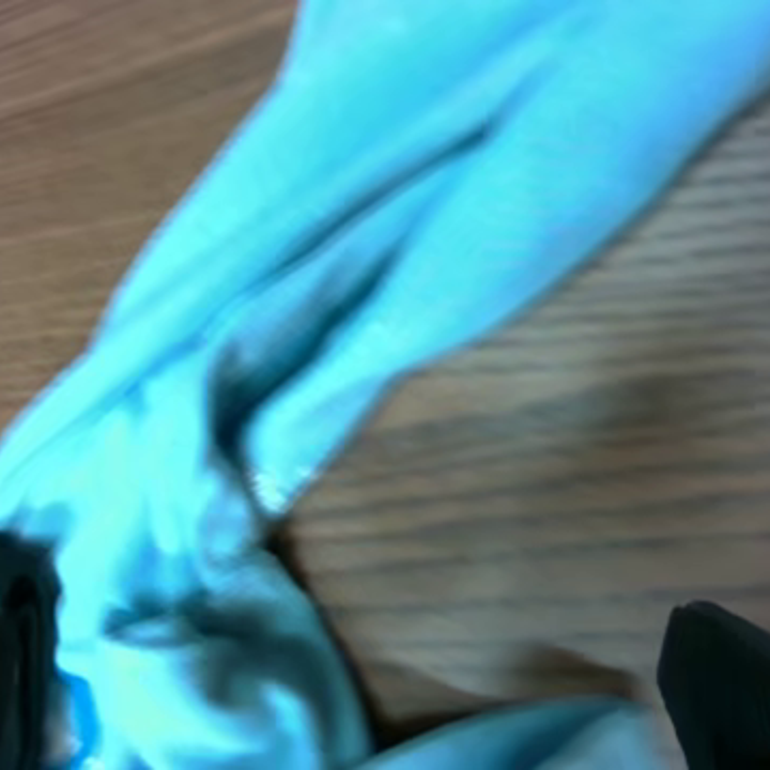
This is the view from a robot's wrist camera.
the cloth at x=469, y=129 camera distance (metres)	0.162
sideways move to the cloth at x=469, y=129 (metres; positive means right)	0.030
up-down alignment to the cloth at x=469, y=129, tool frame (metres; count up as positive)	0.058
